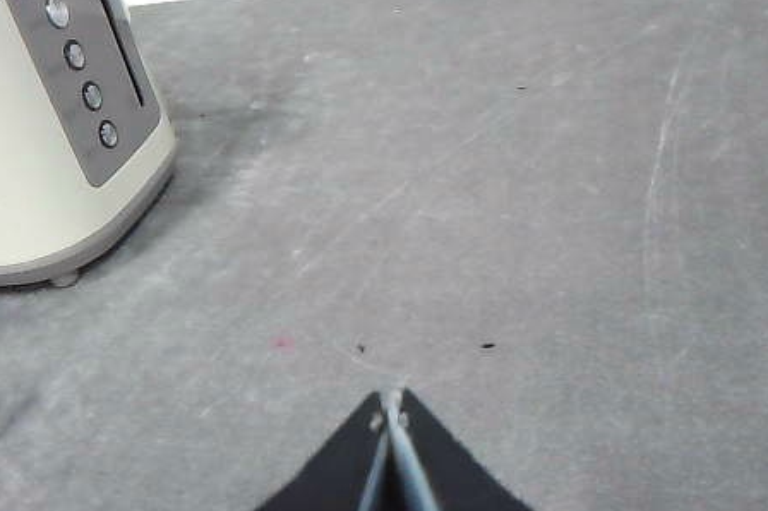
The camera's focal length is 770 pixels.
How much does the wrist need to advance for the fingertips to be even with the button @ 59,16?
Approx. 26.6 cm.
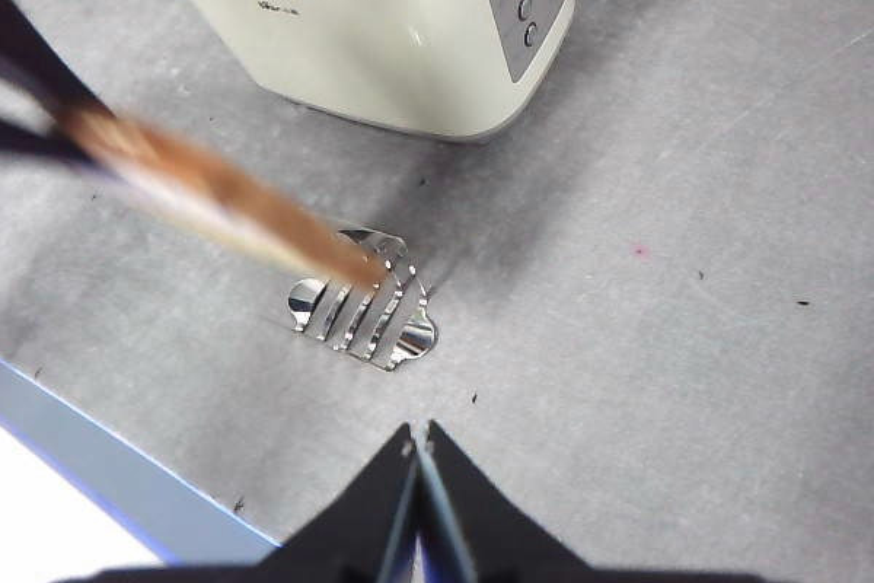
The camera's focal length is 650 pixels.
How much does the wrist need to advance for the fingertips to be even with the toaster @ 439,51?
Approx. 29.2 cm.
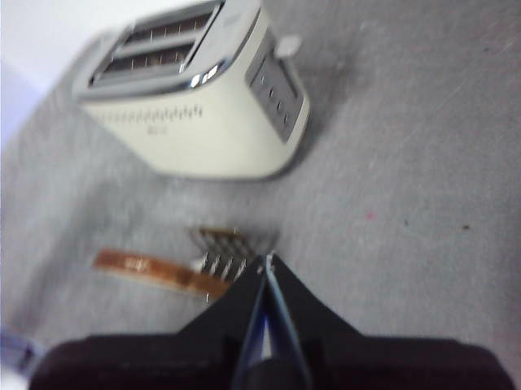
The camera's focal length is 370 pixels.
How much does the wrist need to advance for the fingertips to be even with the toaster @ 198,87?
Approx. 25.2 cm.
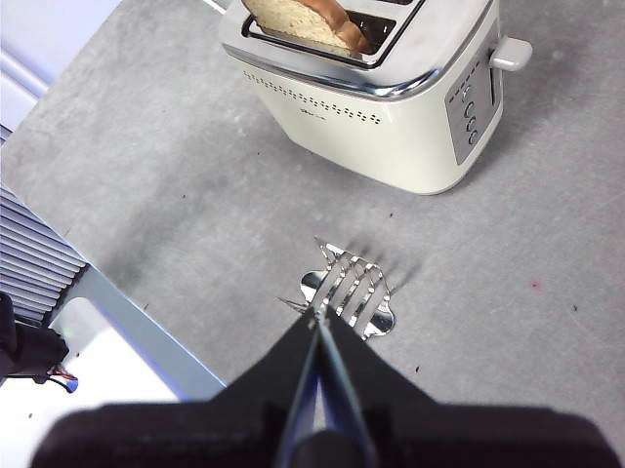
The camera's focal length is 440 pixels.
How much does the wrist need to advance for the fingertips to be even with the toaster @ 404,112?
Approx. 24.3 cm.
